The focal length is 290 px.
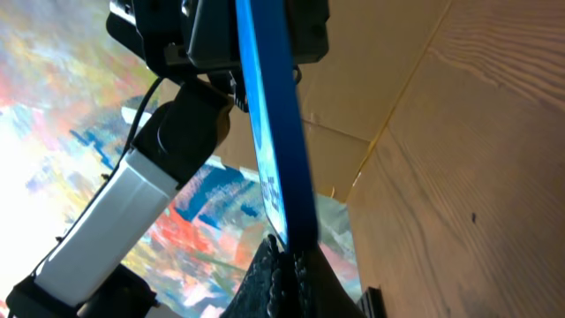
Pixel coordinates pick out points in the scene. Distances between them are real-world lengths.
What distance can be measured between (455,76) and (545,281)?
14.19 inches

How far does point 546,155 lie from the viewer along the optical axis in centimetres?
29.5

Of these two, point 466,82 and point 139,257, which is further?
point 139,257

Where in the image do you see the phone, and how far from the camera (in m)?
[274,132], 0.073 m

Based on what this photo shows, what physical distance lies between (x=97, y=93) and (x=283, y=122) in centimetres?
93.7

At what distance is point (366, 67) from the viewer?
2.263 feet

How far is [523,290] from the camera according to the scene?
27.6 cm

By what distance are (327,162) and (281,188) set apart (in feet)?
2.508

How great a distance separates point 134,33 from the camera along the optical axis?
0.698 feet

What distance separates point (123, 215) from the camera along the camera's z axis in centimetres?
25.1

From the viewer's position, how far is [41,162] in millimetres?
952

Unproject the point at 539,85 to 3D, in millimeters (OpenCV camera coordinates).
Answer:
(301, -84, 329)

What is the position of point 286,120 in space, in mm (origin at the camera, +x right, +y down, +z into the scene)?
(2, -9, 73)

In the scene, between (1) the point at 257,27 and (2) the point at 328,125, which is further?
(2) the point at 328,125

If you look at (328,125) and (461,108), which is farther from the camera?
(328,125)

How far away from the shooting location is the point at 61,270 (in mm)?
270

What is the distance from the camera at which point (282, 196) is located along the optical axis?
0.076m

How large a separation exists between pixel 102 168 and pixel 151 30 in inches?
37.56
